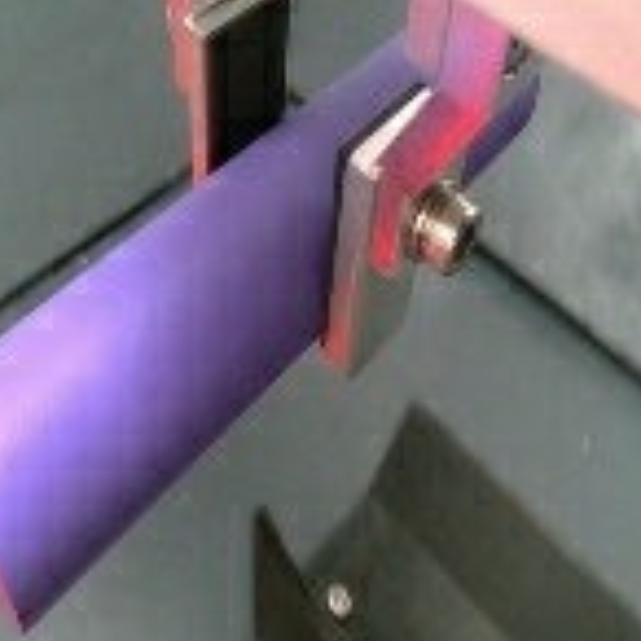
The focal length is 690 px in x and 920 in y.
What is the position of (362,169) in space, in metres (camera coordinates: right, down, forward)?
(0.006, -0.017, 0.107)

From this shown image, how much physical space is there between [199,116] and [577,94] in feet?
1.101

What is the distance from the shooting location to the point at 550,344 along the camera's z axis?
0.402 meters

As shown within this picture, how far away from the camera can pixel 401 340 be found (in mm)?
396

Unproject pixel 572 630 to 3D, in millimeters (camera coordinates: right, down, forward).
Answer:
(103, 96, 285)

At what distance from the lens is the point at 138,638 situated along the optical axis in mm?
290

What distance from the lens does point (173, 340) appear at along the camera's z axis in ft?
0.342

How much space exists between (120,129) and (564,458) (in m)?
0.292

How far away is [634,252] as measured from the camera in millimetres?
391

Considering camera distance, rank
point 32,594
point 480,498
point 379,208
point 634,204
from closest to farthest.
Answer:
point 32,594 < point 379,208 < point 480,498 < point 634,204

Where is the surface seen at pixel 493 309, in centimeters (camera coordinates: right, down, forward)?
(10.0, -0.4, 41.3)

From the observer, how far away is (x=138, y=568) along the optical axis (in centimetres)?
30.8

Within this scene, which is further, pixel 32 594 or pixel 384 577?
pixel 384 577

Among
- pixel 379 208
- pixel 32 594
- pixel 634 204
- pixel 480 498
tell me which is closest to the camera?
pixel 32 594

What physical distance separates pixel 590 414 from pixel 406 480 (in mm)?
117

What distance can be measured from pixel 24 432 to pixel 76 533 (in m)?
0.013

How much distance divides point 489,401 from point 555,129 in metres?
0.128

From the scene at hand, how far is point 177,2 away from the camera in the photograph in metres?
0.123

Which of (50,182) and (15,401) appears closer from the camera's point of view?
(15,401)

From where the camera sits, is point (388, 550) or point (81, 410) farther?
point (388, 550)

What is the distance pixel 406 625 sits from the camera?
29.7 cm

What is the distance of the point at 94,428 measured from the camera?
0.093 m

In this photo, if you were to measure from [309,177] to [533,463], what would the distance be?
26.7 cm
